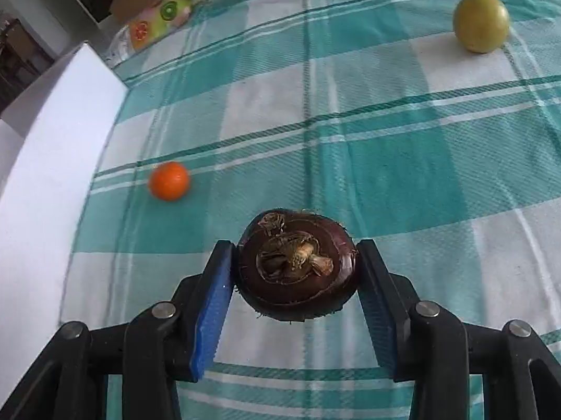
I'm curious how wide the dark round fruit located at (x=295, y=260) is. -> about 4.3 cm
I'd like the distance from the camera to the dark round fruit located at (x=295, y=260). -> about 10.2 cm
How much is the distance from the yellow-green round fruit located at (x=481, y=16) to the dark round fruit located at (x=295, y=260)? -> about 22.4 cm
